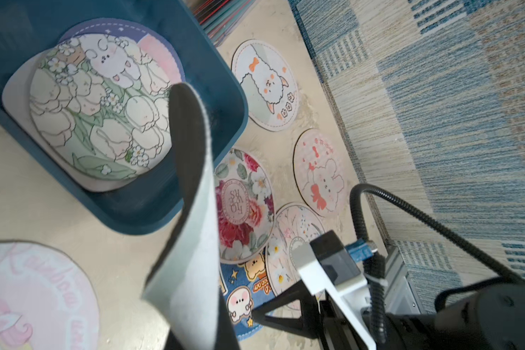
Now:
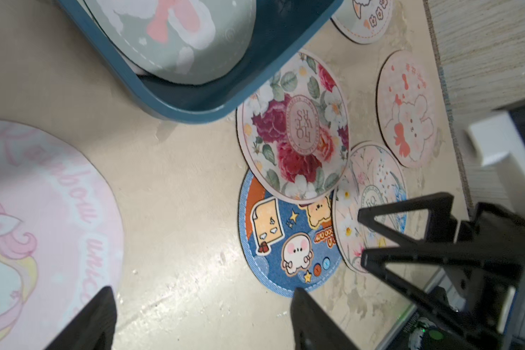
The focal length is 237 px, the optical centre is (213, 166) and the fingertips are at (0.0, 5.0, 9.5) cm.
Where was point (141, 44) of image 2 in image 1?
[106, 171]
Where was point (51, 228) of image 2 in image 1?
[43, 316]
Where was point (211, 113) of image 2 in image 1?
[160, 222]
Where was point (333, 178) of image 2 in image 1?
[263, 238]
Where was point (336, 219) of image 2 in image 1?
[269, 270]
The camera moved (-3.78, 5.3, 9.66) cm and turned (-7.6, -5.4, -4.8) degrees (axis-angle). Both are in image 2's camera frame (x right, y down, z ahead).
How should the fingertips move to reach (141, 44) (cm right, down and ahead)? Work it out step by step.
Same point in image 1: (106, 171)
Lens distortion: small, but non-square pixels can throw off triangulation
Estimated depth: about 19.4 cm
Right of the camera: about -5.9 cm
Down from the camera: about -9.4 cm
Offset = (right, down, depth) - fingertips = (-5.9, -9.4, 19.4) - (0.0, 5.0, 9.5) = (-5.9, -14.4, 9.9) cm
Between the fingers? no
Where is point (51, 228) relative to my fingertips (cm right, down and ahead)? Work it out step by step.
Same point in image 1: (43, 316)
Lens distortion: small, but non-square pixels can throw off triangulation
Estimated depth: about 17.8 cm
Right of the camera: about -12.1 cm
Down from the camera: about 4.3 cm
Offset = (right, down, depth) - fingertips = (-12.1, 4.3, 17.8) - (0.0, 5.0, 9.5) = (-12.1, -0.7, 8.3) cm
Between the fingers? no
